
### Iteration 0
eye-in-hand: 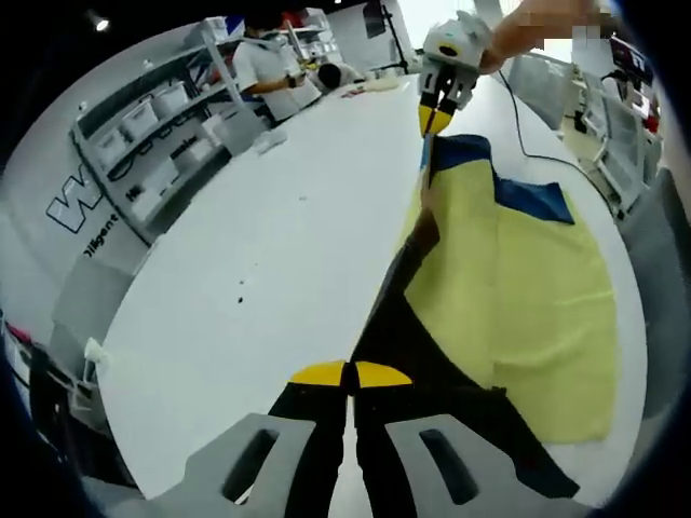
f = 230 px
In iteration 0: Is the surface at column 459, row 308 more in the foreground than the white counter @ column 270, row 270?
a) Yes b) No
a

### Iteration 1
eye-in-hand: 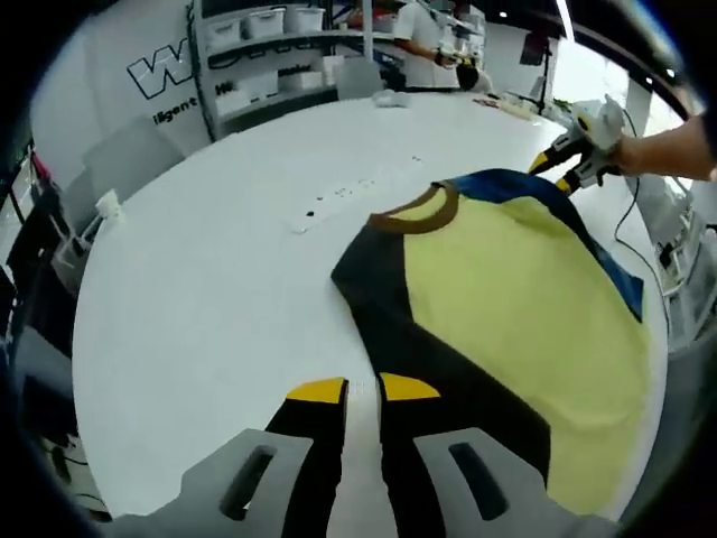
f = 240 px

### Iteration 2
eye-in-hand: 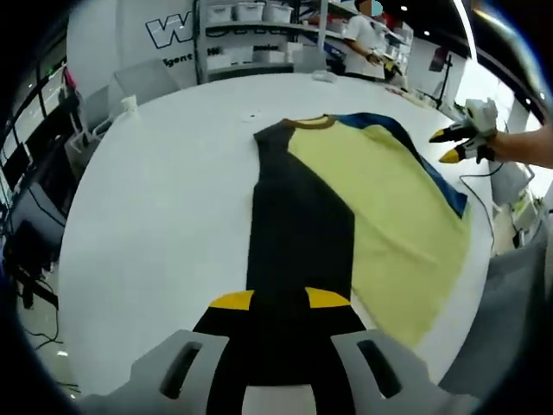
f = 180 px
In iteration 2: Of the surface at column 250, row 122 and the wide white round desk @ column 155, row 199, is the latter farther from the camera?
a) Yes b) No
b
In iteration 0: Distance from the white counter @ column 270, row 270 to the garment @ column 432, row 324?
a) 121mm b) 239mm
b
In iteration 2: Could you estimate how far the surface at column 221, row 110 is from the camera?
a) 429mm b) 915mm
a
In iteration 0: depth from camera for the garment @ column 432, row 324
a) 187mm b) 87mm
a
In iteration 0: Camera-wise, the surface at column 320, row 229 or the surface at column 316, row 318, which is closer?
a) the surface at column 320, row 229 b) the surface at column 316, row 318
b
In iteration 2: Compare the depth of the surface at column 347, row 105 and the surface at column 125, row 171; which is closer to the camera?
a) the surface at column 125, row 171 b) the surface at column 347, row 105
a
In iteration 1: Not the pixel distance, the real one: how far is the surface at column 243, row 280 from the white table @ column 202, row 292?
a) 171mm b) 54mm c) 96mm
b
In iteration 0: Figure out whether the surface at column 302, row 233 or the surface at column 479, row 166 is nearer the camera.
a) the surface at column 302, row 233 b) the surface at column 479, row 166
b
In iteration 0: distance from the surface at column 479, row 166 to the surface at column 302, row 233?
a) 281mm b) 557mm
a
